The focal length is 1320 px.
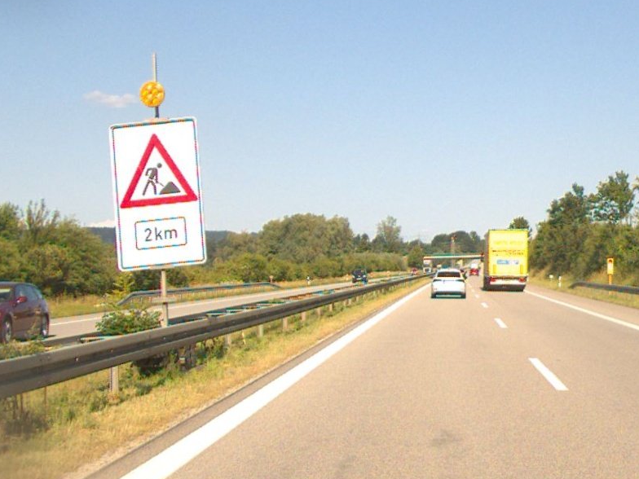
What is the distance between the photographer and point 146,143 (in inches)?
756

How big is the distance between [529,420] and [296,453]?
3150 millimetres

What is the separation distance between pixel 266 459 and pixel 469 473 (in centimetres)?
171

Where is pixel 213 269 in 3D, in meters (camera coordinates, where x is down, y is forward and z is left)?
(0.41, 18.99, 1.49)

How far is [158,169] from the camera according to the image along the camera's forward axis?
19229mm

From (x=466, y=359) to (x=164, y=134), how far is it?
614cm

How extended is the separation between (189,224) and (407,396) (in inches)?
197

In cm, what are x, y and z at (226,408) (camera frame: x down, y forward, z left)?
(170, 1411, 97)

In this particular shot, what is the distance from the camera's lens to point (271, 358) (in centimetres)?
2124

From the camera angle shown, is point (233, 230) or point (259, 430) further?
point (233, 230)

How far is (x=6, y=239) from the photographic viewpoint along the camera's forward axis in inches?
2986

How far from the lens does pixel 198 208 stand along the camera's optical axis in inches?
748

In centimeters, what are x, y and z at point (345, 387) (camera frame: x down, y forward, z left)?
(177, 1657, -33)

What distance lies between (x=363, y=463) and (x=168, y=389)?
19.9 ft

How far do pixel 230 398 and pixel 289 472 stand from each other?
5.45 meters

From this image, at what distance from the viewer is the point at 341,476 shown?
9.60 meters

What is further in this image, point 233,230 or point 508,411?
point 233,230

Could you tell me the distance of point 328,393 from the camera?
52.3 feet

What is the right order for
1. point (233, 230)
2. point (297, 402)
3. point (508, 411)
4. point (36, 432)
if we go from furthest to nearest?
point (233, 230) → point (297, 402) → point (508, 411) → point (36, 432)

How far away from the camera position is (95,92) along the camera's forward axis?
1921cm

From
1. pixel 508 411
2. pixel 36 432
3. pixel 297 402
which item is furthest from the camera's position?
pixel 297 402

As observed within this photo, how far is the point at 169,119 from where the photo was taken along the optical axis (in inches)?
754
